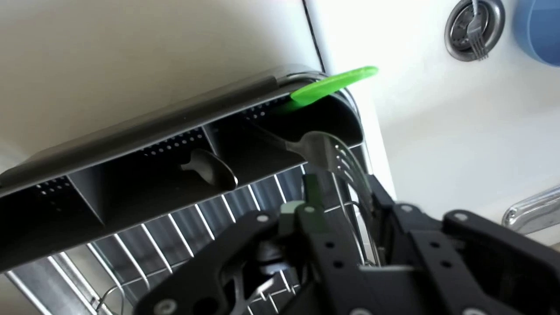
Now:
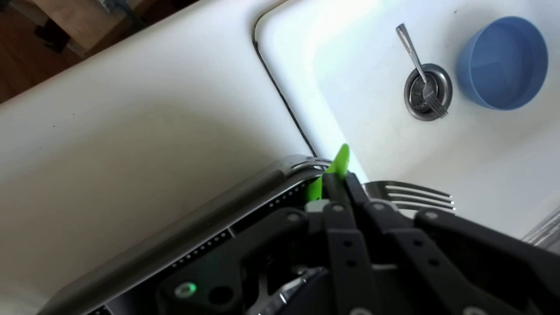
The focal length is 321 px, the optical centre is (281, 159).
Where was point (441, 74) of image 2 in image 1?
[496, 8]
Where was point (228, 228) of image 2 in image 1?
[203, 126]
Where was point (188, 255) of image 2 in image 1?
[158, 145]
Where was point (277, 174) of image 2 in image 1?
[267, 80]
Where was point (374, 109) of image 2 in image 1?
[408, 34]
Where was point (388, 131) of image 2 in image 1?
[415, 63]
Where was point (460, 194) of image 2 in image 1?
[469, 146]
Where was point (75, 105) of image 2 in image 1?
out of view
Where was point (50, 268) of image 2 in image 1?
[36, 129]
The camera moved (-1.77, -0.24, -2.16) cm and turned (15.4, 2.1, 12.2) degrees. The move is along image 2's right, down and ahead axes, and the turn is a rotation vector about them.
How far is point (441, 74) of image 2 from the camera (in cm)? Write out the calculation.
Same point in image 1: (496, 8)
Lens distortion: small
Without the rotation = (496, 8) rotated by (-15.4, -2.1, -12.2) degrees = (436, 70)
Parallax in x = 436 - 441 = -5 px, too small to triangulate
Depth by eye ≈ 64.5 cm
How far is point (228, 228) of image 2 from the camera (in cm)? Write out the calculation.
Same point in image 1: (203, 126)
Lens distortion: small
Without the rotation = (203, 126) rotated by (-15.4, -2.1, -12.2) degrees = (193, 231)
Parallax in x = 193 - 228 = -35 px
Pixels from centre = 193 - 281 = -88 px
Depth = (focal length * move right - pixels from centre * move ahead) / parallax = (321 * (-1.77) - (-88) * (-2.16)) / (-35) = (-568.17 - 190.08) / (-35) = -758.25 / (-35) = 21.7 cm
